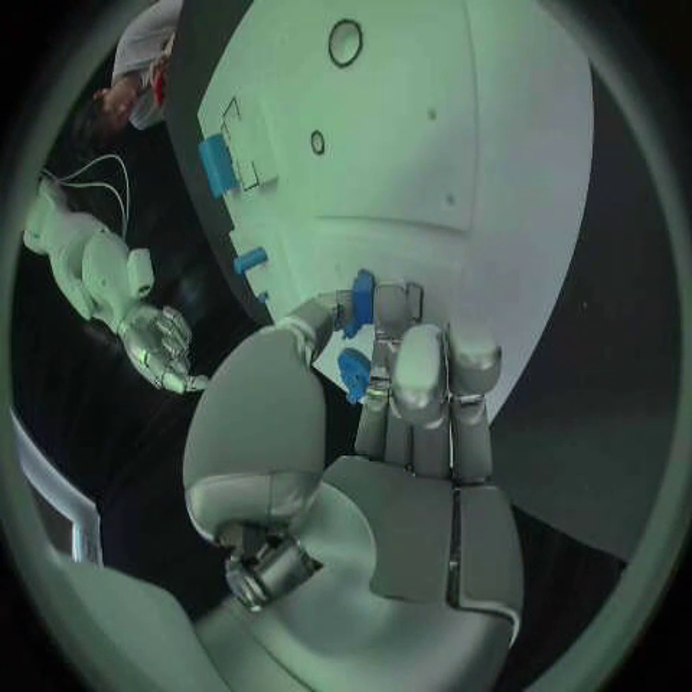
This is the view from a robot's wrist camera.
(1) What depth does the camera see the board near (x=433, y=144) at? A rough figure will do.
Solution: Around 6 cm
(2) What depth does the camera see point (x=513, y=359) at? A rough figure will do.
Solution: Around 9 cm
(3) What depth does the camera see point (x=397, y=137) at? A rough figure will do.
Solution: Around 7 cm
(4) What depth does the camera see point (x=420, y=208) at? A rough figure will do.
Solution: Around 8 cm
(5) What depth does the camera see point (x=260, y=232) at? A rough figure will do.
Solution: Around 20 cm
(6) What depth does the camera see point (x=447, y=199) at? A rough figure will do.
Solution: Around 7 cm
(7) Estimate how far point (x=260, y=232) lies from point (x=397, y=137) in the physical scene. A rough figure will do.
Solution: Around 19 cm
